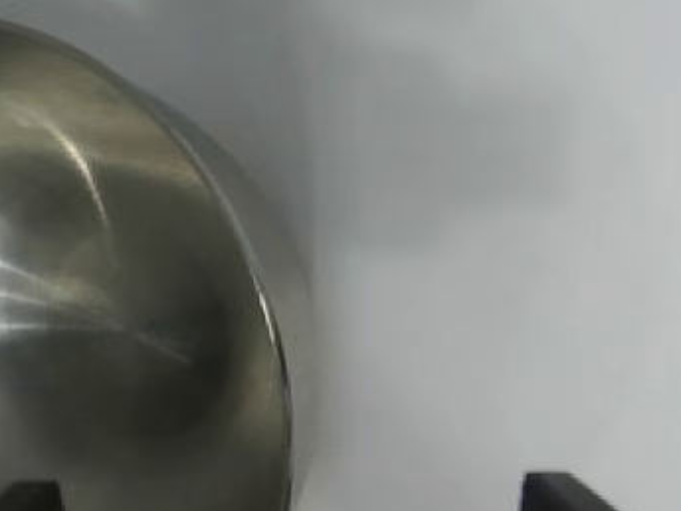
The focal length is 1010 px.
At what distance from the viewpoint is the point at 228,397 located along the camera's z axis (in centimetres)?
33.1

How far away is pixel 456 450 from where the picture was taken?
1.023 feet

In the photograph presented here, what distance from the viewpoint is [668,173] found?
11.31 inches

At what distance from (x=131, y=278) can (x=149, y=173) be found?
0.120 feet

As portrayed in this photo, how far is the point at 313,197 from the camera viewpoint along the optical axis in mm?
320

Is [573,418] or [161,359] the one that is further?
[161,359]

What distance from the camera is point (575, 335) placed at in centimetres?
29.8

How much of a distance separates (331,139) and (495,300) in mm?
70

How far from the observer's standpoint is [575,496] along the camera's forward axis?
111 millimetres

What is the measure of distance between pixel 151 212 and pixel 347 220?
0.221 feet

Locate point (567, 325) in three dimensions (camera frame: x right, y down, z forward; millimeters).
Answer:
(65, 20, 299)

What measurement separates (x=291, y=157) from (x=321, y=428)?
8.7 centimetres

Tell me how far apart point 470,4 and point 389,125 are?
0.041 metres

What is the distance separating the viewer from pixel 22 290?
1.143ft

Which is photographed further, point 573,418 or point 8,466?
point 8,466

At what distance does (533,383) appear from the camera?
0.303 metres

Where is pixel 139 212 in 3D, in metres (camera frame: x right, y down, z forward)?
(-0.067, -0.014, 0.336)

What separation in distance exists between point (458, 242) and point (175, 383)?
107 mm

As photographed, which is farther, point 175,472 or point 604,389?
point 175,472

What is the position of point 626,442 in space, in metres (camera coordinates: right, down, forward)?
(0.081, 0.054, 0.296)

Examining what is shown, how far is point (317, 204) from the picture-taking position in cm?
32.0
